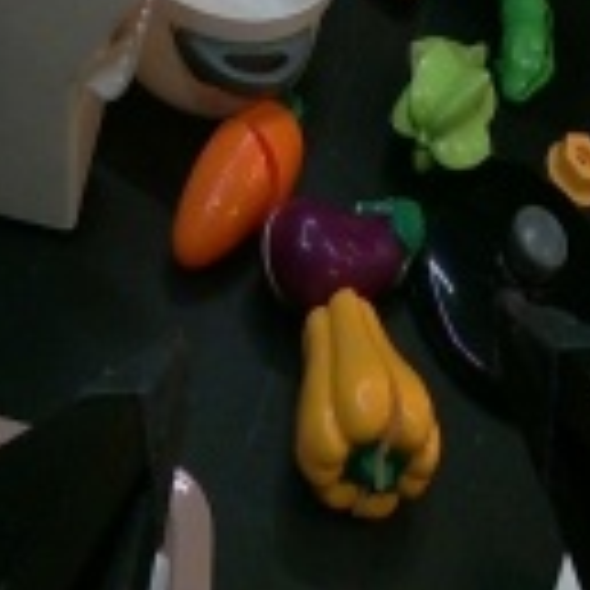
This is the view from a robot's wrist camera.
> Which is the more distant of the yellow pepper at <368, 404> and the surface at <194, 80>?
The surface at <194, 80> lies farther out.
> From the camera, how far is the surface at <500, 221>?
13.2 in.
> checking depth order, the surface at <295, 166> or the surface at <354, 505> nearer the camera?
Should be the surface at <354, 505>.
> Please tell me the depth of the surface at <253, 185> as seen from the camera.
11.5 in from the camera.
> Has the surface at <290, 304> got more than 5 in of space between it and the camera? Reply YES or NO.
YES
